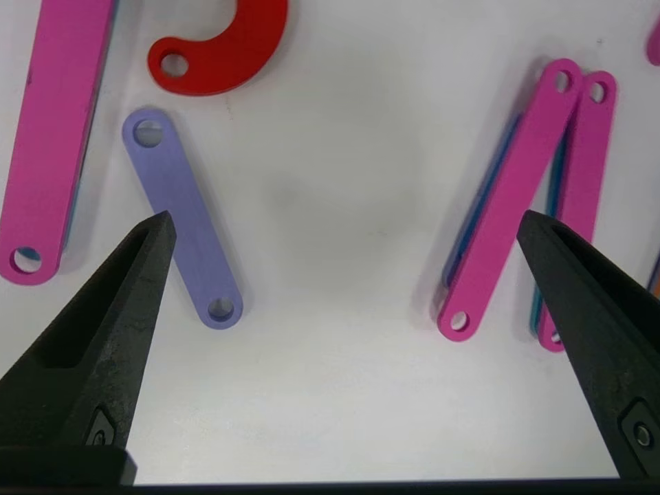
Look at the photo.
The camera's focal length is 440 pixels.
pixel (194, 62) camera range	15.6 centimeters
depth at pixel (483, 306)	19.9 centimeters
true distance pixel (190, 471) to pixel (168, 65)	16.5 centimeters
